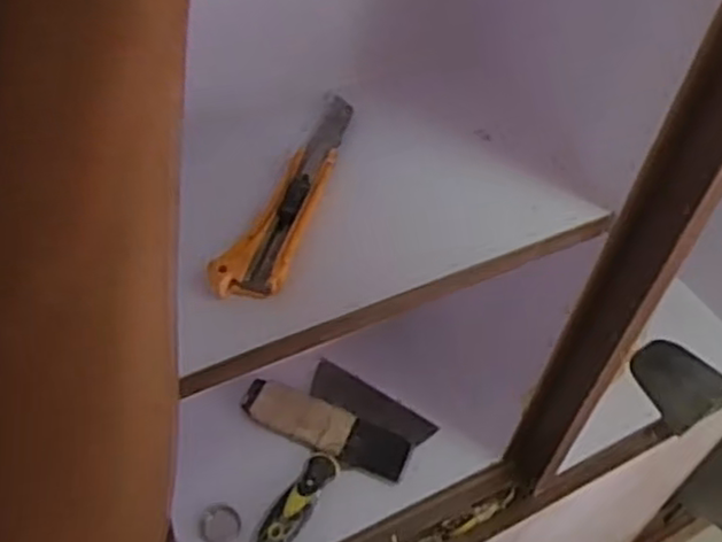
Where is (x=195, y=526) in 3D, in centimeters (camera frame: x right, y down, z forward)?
(-15.0, 22.9, 71.9)

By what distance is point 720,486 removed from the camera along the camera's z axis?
1.13 metres

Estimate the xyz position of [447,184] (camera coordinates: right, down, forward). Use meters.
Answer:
(0.063, -0.065, 0.563)

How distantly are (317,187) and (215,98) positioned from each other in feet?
0.28

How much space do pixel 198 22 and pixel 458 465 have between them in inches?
20.58

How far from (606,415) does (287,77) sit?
1.761 ft

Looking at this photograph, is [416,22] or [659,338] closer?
[416,22]

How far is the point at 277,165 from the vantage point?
533mm

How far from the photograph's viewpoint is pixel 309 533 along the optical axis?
723 mm

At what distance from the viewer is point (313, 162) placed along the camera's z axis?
0.52 meters

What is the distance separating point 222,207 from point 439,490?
428 millimetres

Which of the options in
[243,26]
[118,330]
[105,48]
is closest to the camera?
[105,48]

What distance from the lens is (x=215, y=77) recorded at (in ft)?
1.57

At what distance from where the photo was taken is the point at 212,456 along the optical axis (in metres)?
0.76

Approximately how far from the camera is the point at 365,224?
552 millimetres

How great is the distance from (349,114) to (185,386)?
243 mm

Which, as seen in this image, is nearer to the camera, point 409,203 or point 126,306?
point 126,306

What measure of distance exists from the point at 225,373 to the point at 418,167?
219mm

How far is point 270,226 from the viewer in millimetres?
476

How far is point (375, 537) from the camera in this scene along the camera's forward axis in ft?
2.48

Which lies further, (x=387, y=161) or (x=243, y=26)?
(x=387, y=161)

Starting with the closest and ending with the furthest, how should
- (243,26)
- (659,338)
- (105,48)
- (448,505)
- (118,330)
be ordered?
1. (105,48)
2. (118,330)
3. (243,26)
4. (448,505)
5. (659,338)

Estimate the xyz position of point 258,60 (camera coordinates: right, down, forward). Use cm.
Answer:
(-6.9, -14.3, 51.2)
